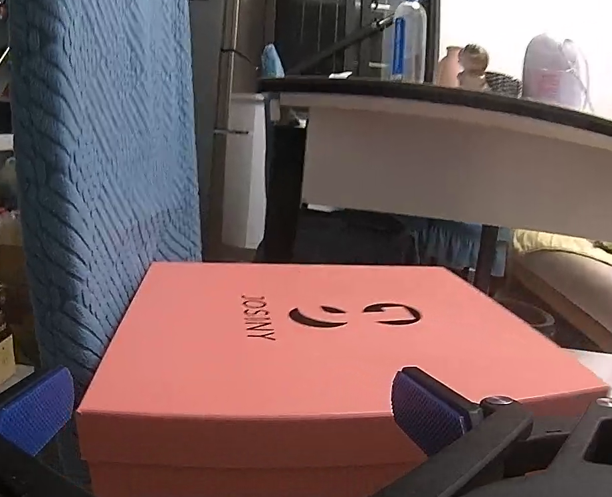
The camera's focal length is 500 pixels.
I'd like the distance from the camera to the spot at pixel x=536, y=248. 202.4 centimetres
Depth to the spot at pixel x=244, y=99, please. 203.0 centimetres
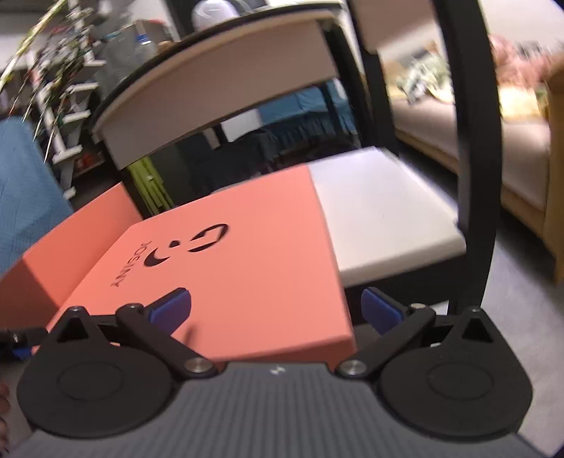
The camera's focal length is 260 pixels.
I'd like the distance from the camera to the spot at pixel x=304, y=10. 42.5 centimetres
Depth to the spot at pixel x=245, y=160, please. 123.1 centimetres
